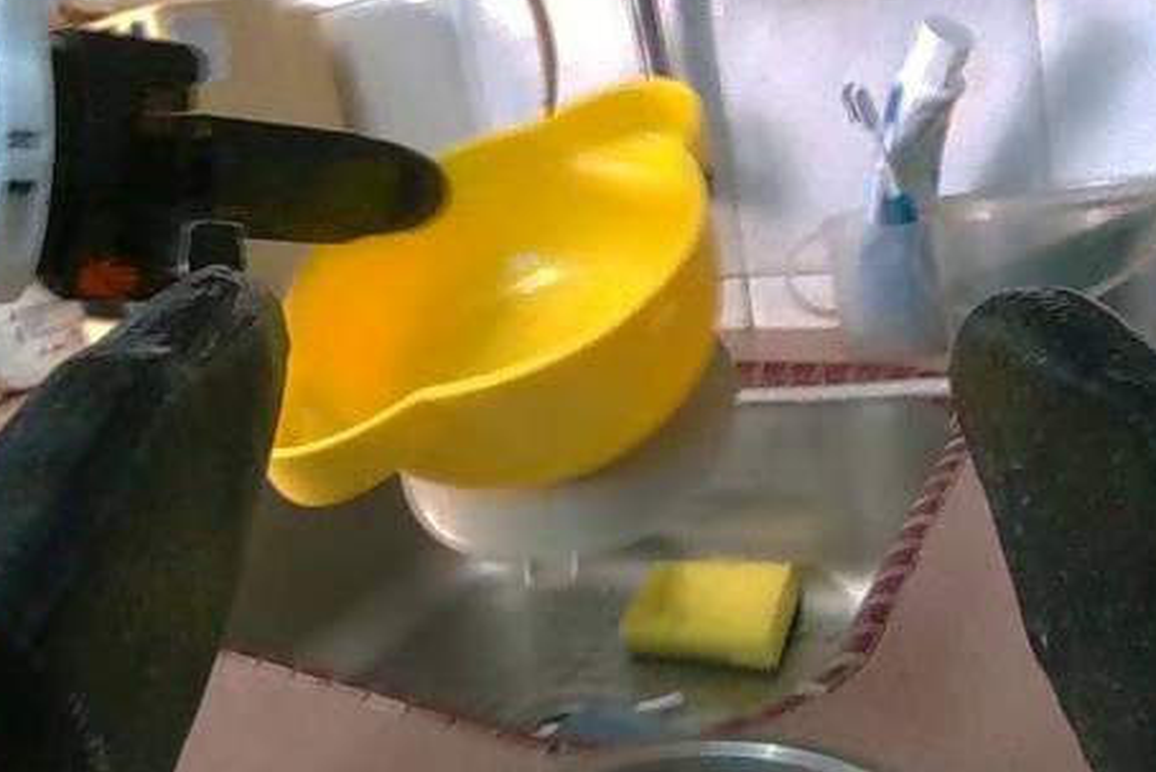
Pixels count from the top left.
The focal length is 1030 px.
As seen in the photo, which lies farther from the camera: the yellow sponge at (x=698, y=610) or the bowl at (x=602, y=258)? yellow sponge
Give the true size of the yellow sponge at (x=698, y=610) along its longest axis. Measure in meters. 0.092
